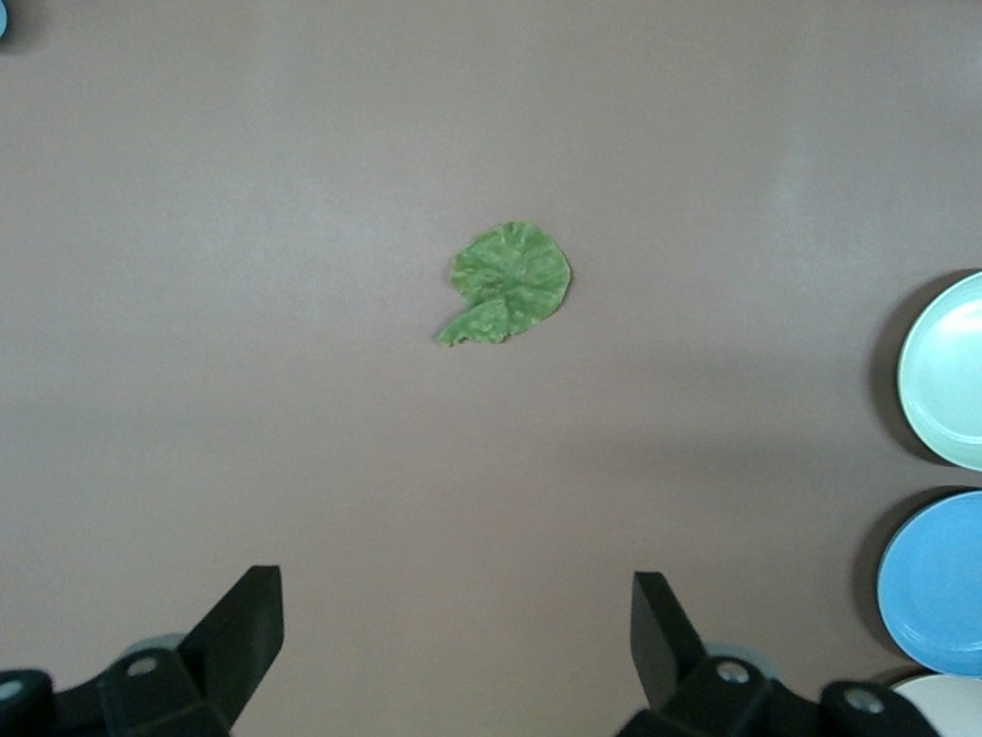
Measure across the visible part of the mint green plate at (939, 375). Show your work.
True size ≈ 15.5 cm
Edge pixels: (939, 295), (939, 455)
Size in pixels = 455 - 295 = 160 px
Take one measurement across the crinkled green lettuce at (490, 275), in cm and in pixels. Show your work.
True size ≈ 9.8 cm
Edge pixels: (474, 243), (518, 331)
Size in pixels = √((518 - 474)² + (331 - 243)²) = 98 px
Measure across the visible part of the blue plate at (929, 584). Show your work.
True size ≈ 16.8 cm
Edge pixels: (929, 507), (929, 667)
Size in pixels = 667 - 507 = 160 px
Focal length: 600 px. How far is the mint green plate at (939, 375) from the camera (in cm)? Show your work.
Distance from the camera = focal length × true size / size in pixels = 600 × 15.5 / 160 = 58.1 cm
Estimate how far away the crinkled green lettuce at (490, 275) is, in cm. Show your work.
Distance from the camera = focal length × true size / size in pixels = 600 × 9.8 / 98 = 60.0 cm
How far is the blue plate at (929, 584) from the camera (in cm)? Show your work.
Distance from the camera = focal length × true size / size in pixels = 600 × 16.8 / 160 = 63.0 cm
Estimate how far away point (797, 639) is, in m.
0.630
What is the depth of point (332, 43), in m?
0.580
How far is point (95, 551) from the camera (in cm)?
65.9
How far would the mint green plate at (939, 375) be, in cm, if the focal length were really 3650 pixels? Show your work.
Distance from the camera = focal length × true size / size in pixels = 3650 × 15.5 / 160 = 353.6 cm
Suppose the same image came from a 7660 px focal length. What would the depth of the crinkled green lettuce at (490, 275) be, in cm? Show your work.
Distance from the camera = focal length × true size / size in pixels = 7660 × 9.8 / 98 = 766.0 cm
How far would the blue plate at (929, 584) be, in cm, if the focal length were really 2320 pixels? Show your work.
Distance from the camera = focal length × true size / size in pixels = 2320 × 16.8 / 160 = 243.6 cm
